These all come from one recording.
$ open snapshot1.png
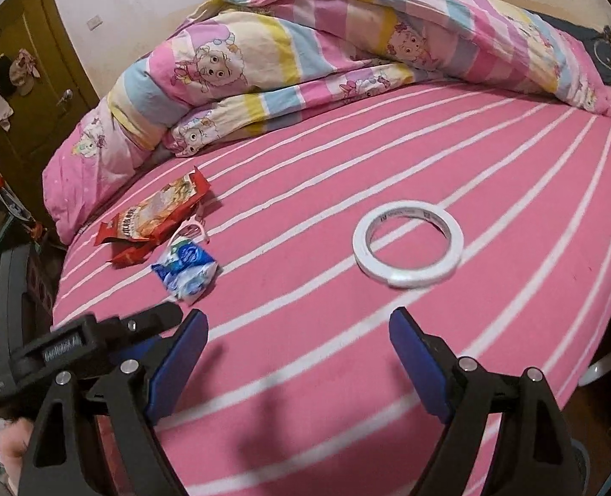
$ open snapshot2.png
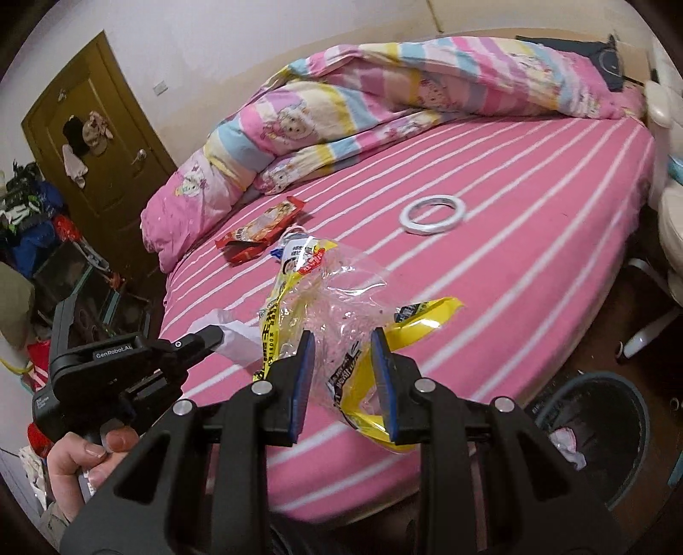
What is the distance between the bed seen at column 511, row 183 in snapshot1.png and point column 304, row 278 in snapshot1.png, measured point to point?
About 273mm
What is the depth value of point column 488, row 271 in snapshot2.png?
About 276mm
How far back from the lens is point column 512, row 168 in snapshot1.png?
About 255mm
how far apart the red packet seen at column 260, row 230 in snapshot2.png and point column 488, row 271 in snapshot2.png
About 412mm
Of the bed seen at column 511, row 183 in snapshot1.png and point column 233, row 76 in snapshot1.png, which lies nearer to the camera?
The bed seen at column 511, row 183 in snapshot1.png
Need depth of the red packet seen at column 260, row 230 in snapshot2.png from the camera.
About 501mm
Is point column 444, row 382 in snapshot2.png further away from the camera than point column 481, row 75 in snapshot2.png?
No
